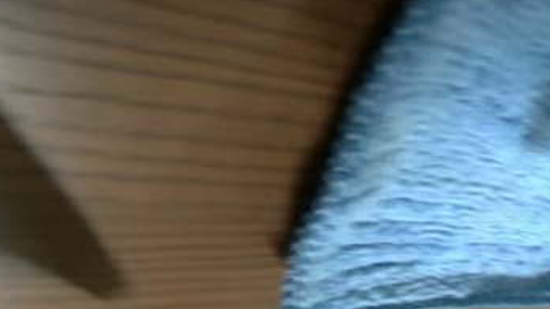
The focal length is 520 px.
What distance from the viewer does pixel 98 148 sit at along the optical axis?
3.05 inches

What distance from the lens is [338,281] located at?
4.72 inches

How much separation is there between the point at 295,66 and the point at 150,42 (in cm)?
2.2

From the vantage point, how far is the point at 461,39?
0.278ft

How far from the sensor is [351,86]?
0.286 feet

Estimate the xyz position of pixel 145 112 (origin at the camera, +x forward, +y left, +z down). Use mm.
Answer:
(76, 18, -6)

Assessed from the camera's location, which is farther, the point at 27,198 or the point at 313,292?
the point at 313,292

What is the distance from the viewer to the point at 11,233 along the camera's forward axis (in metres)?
0.08

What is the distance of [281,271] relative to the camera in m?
0.12

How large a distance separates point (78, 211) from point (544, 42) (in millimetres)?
86

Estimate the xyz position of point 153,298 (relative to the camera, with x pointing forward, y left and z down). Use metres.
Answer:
(0.109, 0.025, 0.030)

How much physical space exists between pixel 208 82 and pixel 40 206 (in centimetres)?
3.2

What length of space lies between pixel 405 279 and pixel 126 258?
77 mm

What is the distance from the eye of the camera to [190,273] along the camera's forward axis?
0.11 m

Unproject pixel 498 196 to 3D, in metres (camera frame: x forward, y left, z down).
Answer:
(0.128, -0.058, 0.011)

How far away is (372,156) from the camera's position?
95 mm

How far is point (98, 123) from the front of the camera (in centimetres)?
7.5

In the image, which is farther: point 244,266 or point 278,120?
point 244,266

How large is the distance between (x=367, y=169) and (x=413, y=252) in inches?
1.81

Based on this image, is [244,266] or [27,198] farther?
[244,266]

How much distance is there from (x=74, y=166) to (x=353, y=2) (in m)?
0.05
